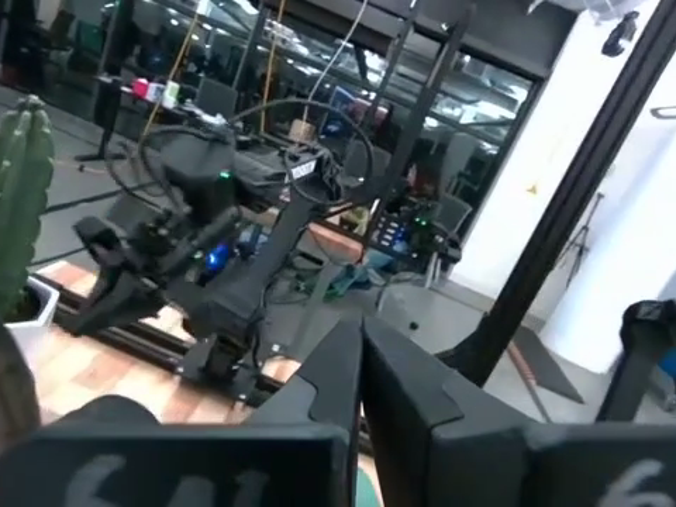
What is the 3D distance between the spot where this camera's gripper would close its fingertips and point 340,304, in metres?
3.364

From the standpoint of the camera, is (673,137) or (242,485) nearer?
(242,485)

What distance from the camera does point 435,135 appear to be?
5.072 meters

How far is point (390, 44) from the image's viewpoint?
441.0cm

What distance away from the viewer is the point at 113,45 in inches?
178.11

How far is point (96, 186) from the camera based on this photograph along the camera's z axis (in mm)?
3830

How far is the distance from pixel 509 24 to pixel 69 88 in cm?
471.9

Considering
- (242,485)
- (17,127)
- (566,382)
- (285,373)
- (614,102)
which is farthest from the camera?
(566,382)

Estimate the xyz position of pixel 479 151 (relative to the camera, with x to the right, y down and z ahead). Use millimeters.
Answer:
(1553, -1123, 5085)

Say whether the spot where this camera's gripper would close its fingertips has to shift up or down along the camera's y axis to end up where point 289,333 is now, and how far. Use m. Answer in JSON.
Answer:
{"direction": "down", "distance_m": 0.452}

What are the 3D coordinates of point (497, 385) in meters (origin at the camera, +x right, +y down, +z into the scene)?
(1.204, 0.997, 3.472)

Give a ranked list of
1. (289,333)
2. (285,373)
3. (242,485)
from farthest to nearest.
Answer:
(289,333) > (285,373) > (242,485)

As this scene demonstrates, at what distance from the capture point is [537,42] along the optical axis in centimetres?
499.2

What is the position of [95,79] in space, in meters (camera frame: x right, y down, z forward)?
(-2.511, -1.795, 4.601)

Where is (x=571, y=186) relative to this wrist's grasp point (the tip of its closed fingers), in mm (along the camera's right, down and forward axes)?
(310, -111, 519)

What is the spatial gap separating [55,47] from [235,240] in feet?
17.540

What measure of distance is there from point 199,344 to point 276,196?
0.402 m

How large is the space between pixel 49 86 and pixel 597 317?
6.144 meters

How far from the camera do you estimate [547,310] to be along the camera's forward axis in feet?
17.005

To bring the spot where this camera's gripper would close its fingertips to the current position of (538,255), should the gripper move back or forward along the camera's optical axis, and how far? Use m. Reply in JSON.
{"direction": "forward", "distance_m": 0.543}

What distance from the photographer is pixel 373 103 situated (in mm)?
4508

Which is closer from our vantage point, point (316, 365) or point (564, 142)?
point (316, 365)

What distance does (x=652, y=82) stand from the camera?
1.927 feet

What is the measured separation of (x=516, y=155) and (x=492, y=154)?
0.821ft

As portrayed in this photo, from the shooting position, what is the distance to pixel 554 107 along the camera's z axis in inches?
189.23

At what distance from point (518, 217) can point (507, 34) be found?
78.09 inches

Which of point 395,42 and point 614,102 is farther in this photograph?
point 395,42
